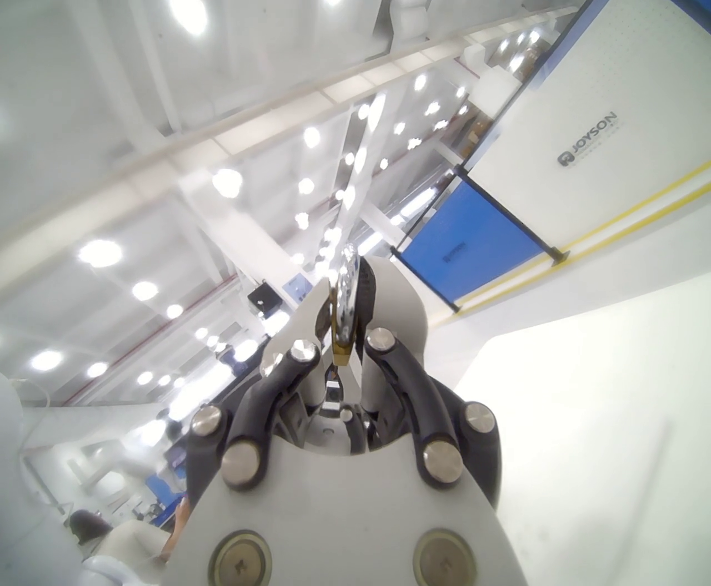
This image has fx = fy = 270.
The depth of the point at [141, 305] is 14.4 feet.
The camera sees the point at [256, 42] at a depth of 10.0 feet.
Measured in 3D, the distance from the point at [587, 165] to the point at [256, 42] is 12.2 feet.
